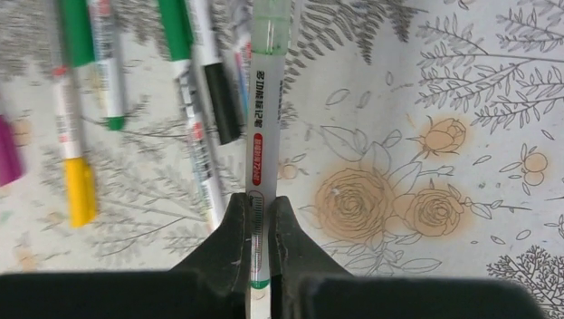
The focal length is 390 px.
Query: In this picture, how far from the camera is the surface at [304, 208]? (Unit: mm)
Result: 213 millimetres
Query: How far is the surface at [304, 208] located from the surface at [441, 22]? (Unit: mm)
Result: 113 millimetres
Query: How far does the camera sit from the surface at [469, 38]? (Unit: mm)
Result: 183 millimetres
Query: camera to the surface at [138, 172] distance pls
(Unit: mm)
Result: 220 millimetres
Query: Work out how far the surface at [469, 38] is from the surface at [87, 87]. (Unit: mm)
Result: 198 millimetres
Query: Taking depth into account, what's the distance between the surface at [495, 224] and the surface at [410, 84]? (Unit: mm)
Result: 84 millimetres
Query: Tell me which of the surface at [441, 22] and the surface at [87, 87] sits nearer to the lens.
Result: the surface at [441, 22]
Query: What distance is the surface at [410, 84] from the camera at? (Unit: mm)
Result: 191 millimetres
